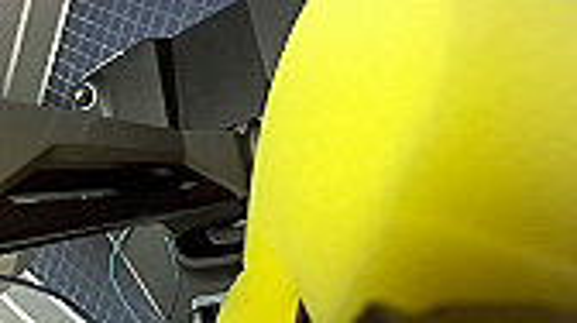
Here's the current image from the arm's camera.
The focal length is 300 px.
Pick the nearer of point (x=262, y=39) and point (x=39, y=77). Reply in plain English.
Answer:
Point (x=262, y=39) is nearer.
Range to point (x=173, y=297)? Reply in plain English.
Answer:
Point (x=173, y=297) sits about 18.6 inches away.
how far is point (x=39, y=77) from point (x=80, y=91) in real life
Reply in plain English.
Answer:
Somewhere around 25.8 inches.
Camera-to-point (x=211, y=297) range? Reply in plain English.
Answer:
It's roughly 17.5 inches from the lens.
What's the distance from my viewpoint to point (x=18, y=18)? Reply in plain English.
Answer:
Around 35.8 inches.
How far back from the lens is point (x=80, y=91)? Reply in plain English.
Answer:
About 22.4 inches from the camera.
